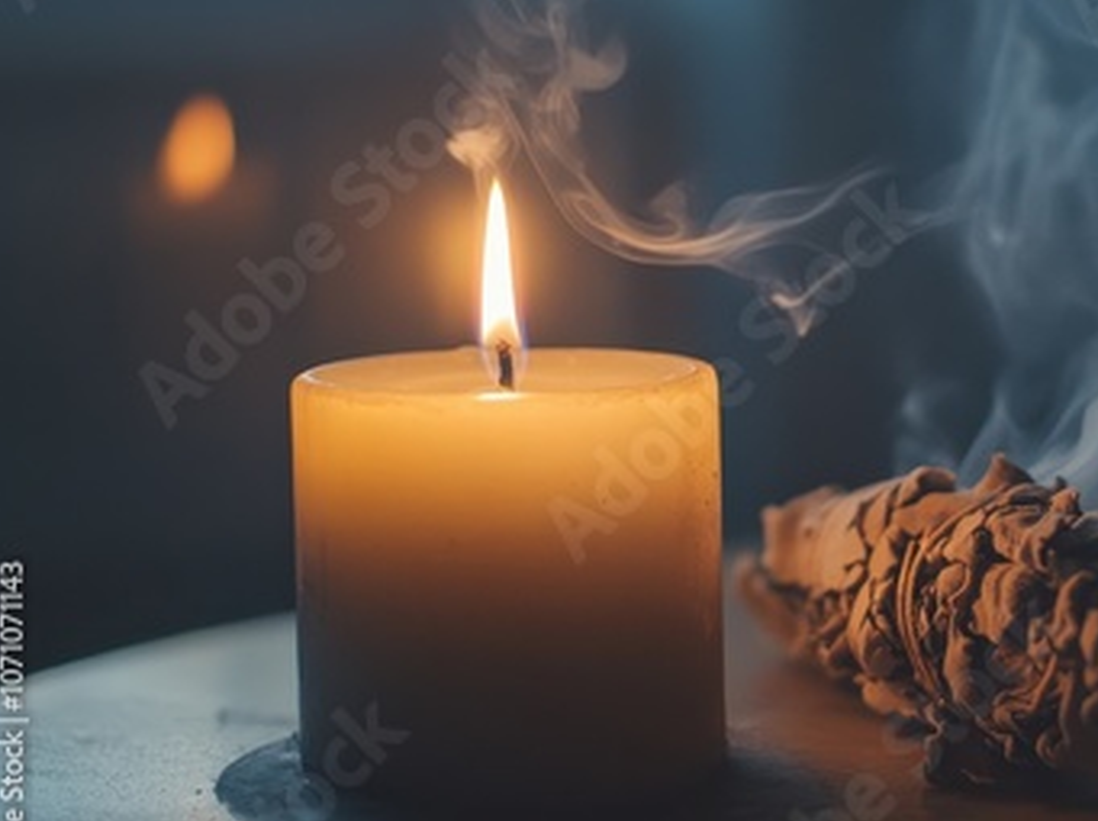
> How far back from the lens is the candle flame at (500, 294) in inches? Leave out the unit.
22.3
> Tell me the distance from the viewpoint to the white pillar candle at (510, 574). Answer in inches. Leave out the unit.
21.1
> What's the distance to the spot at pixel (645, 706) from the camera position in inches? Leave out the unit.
21.4
